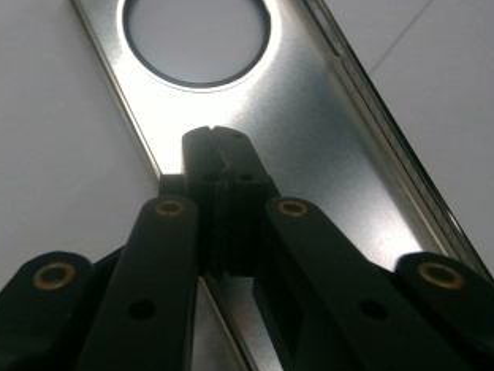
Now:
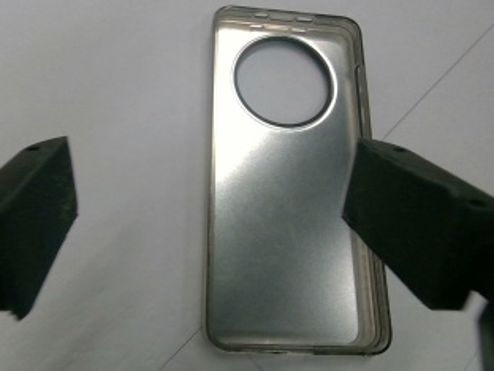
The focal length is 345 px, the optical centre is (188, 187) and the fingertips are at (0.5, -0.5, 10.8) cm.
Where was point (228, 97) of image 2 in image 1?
[132, 70]
